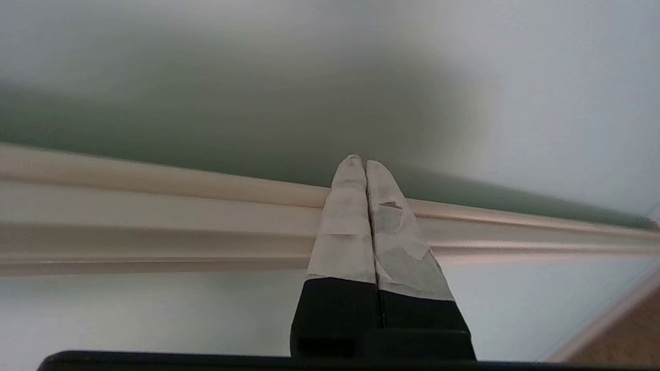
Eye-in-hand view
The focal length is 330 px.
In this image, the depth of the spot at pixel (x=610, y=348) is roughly fifty-three centimetres.
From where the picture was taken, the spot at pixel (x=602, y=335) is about fifty-four centimetres away.
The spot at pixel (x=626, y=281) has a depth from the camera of thirty-eight centimetres.
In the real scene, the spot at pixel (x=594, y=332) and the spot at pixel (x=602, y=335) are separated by eleven centimetres, point to point.
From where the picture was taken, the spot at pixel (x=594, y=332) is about forty-seven centimetres away.
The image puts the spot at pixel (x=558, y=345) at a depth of forty-five centimetres.
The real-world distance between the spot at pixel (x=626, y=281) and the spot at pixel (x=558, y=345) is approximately thirteen centimetres.
